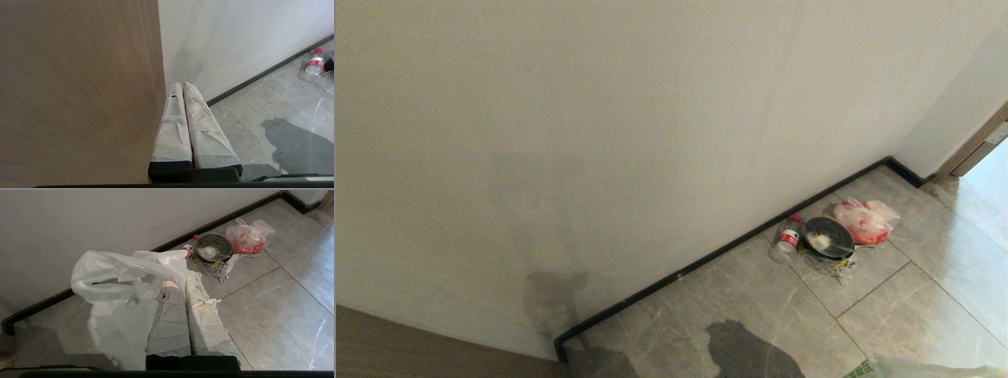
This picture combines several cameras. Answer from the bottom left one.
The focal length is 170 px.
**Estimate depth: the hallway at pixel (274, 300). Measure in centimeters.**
~72.8 cm

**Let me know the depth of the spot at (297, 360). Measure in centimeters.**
~61.2 cm

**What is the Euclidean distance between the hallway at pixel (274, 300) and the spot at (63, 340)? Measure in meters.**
~0.922 m

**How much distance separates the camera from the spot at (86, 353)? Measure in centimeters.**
~67.8 cm

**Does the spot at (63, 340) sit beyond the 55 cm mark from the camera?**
Yes

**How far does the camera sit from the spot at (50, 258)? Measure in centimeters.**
~61.6 cm

